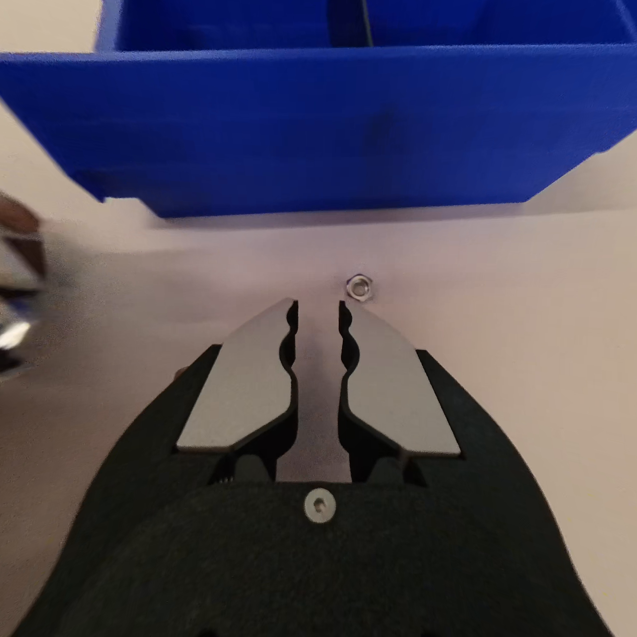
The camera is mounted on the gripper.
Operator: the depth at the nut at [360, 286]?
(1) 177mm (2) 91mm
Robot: (1) 177mm
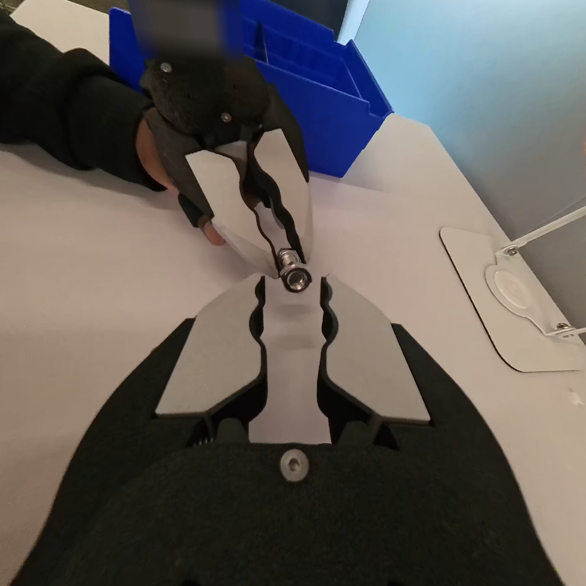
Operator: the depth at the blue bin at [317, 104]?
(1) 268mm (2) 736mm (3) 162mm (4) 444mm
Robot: (1) 268mm
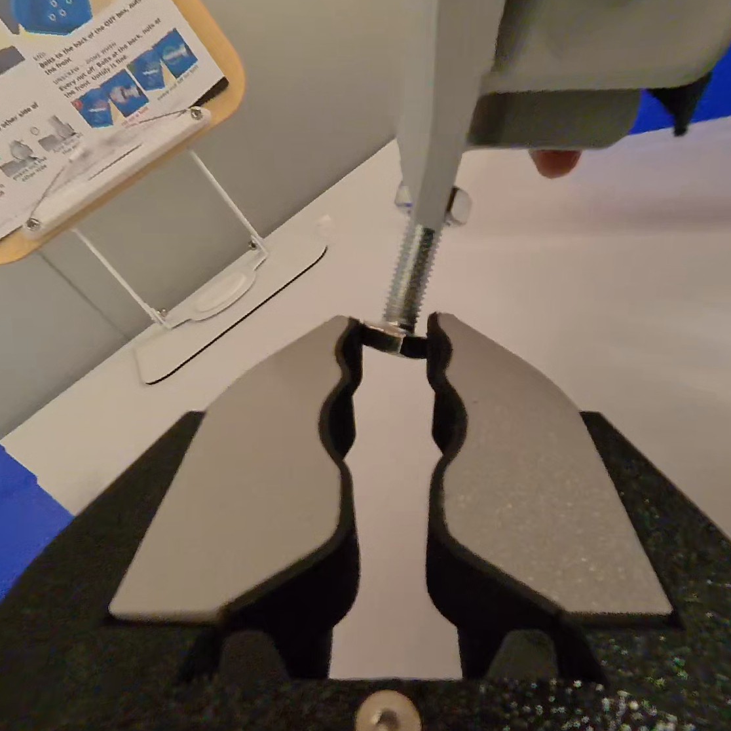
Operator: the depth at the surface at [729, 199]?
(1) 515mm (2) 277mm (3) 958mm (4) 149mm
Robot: (2) 277mm
